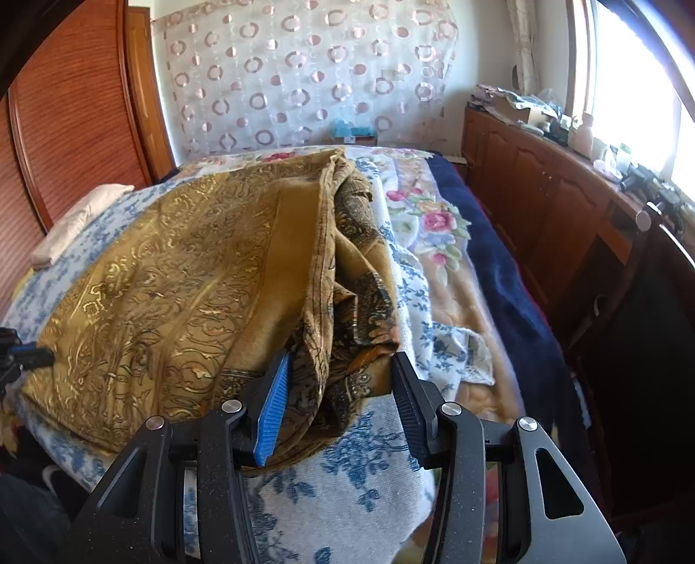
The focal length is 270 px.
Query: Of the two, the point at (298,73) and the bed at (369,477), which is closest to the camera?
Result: bed at (369,477)
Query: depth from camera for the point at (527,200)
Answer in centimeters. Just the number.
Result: 106.3
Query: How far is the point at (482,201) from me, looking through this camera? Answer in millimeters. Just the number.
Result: 1607
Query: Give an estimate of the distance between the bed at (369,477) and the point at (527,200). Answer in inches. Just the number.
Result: 56.8
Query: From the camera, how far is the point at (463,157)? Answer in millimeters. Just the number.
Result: 1798
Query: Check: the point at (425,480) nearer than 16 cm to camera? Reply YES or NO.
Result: YES
